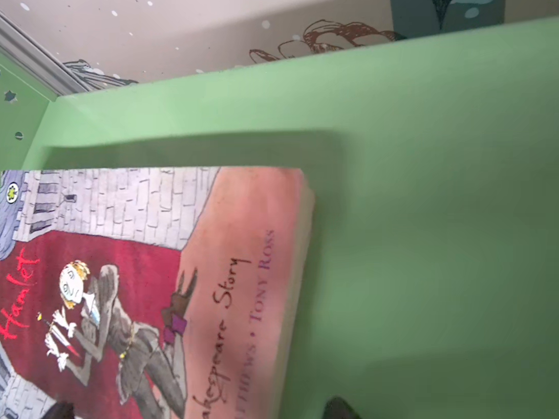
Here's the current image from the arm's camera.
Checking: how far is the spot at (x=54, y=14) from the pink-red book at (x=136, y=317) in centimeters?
It comes to 52.0 cm.
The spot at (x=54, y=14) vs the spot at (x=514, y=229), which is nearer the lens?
That would be the spot at (x=514, y=229).
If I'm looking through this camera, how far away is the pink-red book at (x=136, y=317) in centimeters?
Around 12.5 cm.
